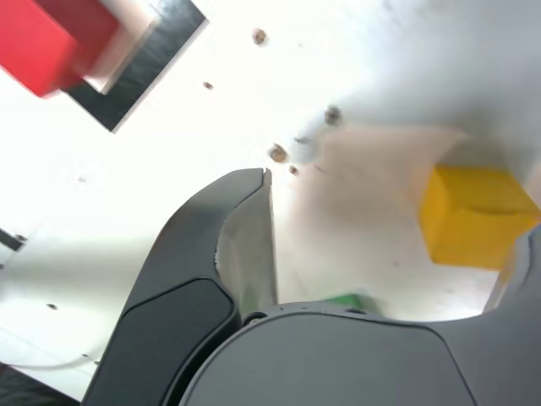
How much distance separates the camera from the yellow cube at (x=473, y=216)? The estimated depth of the yellow cube at (x=473, y=216) from the camera is 15.6 cm.
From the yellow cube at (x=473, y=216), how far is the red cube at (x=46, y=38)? The real-world distance between the yellow cube at (x=473, y=216) and the red cube at (x=46, y=38) is approximately 20.6 cm.
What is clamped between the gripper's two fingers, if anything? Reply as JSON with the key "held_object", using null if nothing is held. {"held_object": null}
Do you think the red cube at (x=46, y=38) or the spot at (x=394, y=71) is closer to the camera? For the red cube at (x=46, y=38) versus the spot at (x=394, y=71), closer to the camera is the red cube at (x=46, y=38).
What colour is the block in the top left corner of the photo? The block in the top left corner is red.
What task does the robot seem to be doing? Picking up or moving blocks
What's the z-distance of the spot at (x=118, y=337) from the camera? The camera sees the spot at (x=118, y=337) at a depth of 6.5 cm.
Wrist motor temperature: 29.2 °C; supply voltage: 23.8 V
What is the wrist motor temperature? 29.2 °C
